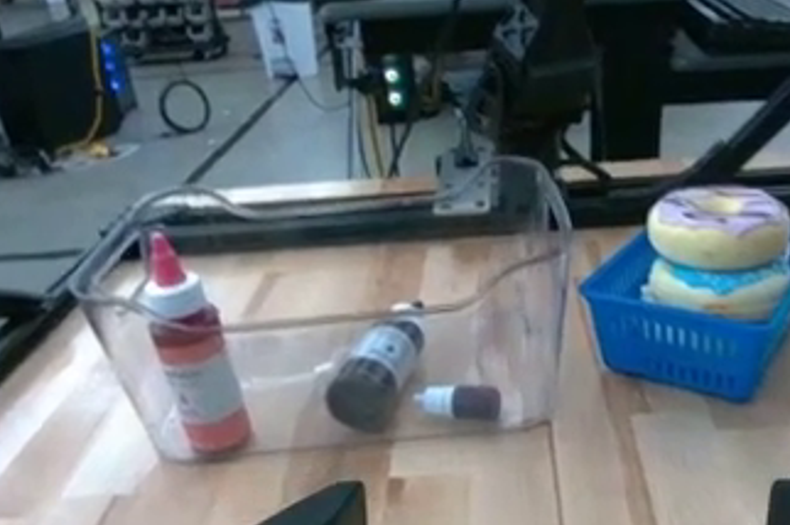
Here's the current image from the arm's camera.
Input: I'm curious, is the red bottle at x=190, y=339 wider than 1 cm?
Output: Yes
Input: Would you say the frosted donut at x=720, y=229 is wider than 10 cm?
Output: No
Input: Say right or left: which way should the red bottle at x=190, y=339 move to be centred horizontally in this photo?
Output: right
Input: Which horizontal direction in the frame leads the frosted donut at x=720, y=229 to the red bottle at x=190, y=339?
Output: left
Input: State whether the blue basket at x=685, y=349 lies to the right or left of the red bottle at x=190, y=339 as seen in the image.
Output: right
